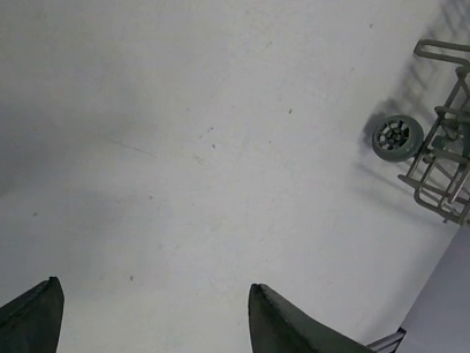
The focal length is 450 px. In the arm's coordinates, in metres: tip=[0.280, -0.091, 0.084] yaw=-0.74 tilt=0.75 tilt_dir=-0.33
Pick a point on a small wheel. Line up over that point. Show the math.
Small wheel: pixel (398, 139)
Spot straight below the gripper: (47, 201)
Offset right in the picture ≈ 0.266 m
Offset up in the picture ≈ -0.032 m (measured in the arm's xy plane; from this camera angle, the point appears above the landing spot)
Picture right, in the arm's axes = (cos(yaw), sin(yaw)) = (cos(-0.74), sin(-0.74)) = (0.738, -0.674)
Picture up, in the arm's axes = (-sin(yaw), cos(yaw)) = (0.674, 0.738)
Move = offset right × picture right + offset up × picture up = 0.266 × (0.738, -0.674) + (-0.032) × (0.674, 0.738) = (0.175, -0.203) m
Goal = tip + move = (0.280, -0.091) + (0.175, -0.203) = (0.455, -0.294) m
Length of the move = √(0.175² + (-0.203)²) = 0.268 m
Lined up already (within 0.02 m)? 0.268 ≥ 0.02, so no
